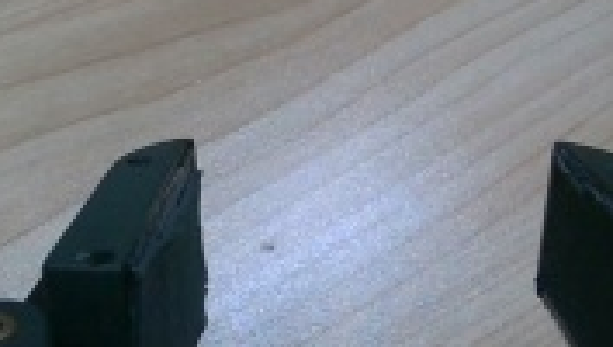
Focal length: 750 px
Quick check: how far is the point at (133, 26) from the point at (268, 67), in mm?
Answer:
Roughly 30 mm
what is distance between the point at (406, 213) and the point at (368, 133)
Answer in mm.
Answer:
Roughly 20 mm
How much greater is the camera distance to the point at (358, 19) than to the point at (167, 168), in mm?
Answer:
Roughly 76 mm
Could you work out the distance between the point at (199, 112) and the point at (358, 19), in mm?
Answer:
Roughly 45 mm
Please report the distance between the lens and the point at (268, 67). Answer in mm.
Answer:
Roughly 164 mm
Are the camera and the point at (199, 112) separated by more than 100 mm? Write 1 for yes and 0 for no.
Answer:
1
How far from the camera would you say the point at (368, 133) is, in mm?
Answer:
Roughly 159 mm
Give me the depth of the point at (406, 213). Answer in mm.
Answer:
Roughly 151 mm
